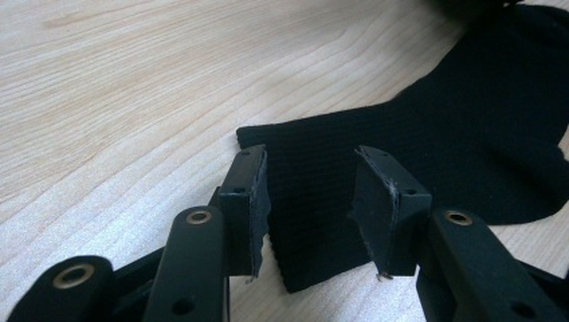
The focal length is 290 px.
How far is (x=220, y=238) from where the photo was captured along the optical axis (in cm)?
6.3

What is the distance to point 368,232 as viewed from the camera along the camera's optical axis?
3.46 inches

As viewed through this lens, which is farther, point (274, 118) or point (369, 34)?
point (369, 34)

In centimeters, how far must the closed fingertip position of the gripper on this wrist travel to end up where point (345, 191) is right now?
2.0

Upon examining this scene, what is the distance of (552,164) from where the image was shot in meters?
0.150

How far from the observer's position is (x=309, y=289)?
0.116 meters

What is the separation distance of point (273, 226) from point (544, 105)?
0.610 ft

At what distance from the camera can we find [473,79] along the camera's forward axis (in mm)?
182

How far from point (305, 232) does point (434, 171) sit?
0.251ft

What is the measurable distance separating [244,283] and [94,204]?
72mm

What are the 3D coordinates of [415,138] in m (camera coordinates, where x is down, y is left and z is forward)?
(-0.012, -0.069, 0.153)

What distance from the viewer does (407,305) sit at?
117mm

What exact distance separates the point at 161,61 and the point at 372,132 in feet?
0.398

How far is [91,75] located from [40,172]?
2.22 inches

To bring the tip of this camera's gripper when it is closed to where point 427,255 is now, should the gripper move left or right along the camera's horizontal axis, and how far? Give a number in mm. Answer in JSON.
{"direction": "right", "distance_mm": 24}

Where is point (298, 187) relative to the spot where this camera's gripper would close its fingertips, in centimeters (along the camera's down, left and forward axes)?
(0.3, 0.4, 0.6)

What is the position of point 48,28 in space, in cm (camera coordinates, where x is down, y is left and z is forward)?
(-7.5, 13.3, 16.3)

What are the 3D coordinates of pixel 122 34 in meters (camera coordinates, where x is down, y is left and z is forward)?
(-0.074, 0.094, 0.168)

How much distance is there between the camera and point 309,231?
4.31 inches

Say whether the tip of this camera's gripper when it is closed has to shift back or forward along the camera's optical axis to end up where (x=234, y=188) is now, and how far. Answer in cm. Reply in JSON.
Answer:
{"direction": "back", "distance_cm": 3.8}

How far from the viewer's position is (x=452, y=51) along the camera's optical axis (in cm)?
19.4

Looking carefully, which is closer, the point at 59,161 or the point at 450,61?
the point at 59,161

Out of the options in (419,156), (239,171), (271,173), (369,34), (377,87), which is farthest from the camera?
(369,34)

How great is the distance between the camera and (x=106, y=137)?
13.7 centimetres

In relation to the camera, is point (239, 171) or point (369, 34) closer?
point (239, 171)

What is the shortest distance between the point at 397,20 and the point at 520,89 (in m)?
0.089

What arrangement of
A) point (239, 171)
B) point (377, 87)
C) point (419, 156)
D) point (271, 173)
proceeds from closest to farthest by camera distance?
point (239, 171), point (271, 173), point (419, 156), point (377, 87)
